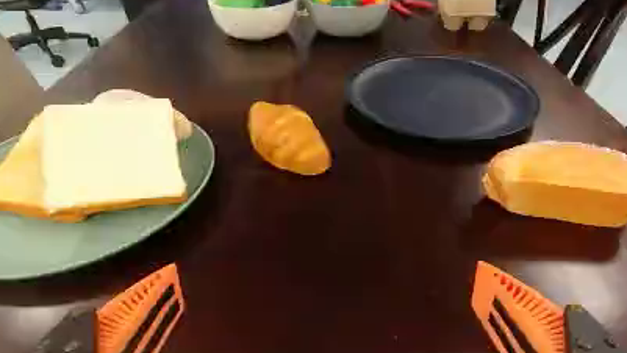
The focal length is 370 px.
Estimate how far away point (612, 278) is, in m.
0.29
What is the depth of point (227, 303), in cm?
27.7
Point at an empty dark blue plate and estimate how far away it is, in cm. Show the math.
Location: (443, 99)
Opposite edges: (346, 90), (539, 111)
Apparent size = √((539 − 346)² + (111 − 90)²) = 194 px
Real size ≈ 24.9 cm
Depth = focal length × real size / apparent size = 370 × 24.9 / 194 = 47.5 cm
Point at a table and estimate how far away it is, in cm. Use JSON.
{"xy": [344, 311], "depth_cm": 27.2}
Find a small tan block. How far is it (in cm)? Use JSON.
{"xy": [466, 3], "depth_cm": 70.7}
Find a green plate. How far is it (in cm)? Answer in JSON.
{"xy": [47, 241], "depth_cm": 31.0}
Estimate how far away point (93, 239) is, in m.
0.31
